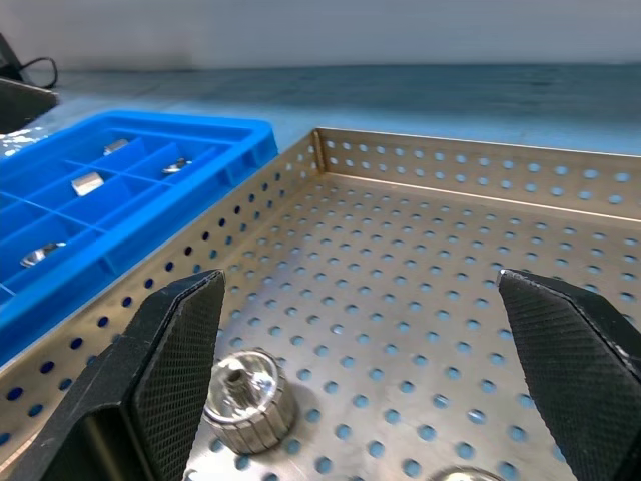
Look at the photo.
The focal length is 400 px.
Operator: Any idea how wide the roller is?
[A] 134 millimeters
[B] 34 millimeters
[C] 263 millimeters
[D] 68 millimeters
Robot: [B]
Operator: If I'm looking through this camera, how far away is the roller?
[A] 580 millimeters
[B] 82 millimeters
[C] 157 millimeters
[D] 302 millimeters
Robot: [C]
